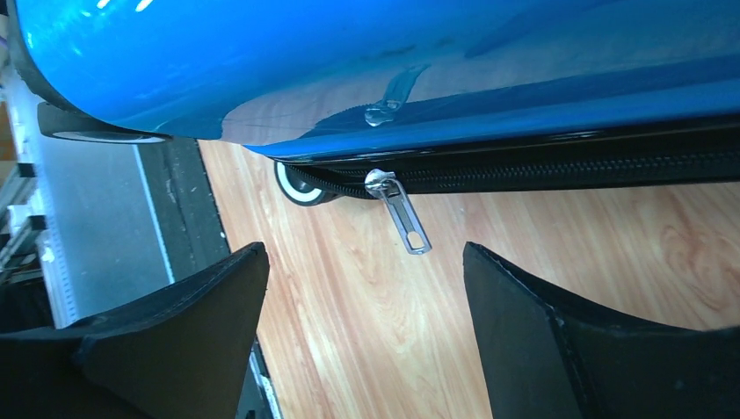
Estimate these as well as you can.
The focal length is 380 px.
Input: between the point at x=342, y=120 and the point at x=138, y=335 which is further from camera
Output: The point at x=342, y=120
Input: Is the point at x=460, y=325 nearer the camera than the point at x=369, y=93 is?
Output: No
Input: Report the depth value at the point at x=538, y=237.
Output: 23.4 cm
